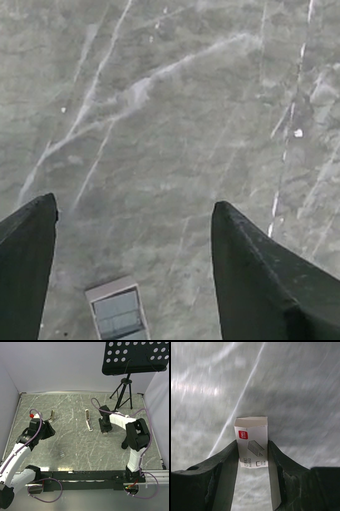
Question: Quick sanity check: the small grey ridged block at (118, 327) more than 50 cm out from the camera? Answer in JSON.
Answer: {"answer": false}

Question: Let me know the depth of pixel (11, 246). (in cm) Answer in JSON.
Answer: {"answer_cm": 10.3}

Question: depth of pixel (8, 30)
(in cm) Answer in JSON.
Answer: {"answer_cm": 25.5}

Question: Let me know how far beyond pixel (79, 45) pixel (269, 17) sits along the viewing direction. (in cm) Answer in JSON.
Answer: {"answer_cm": 4.9}

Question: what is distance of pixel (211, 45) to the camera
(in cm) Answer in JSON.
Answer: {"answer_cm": 30.6}

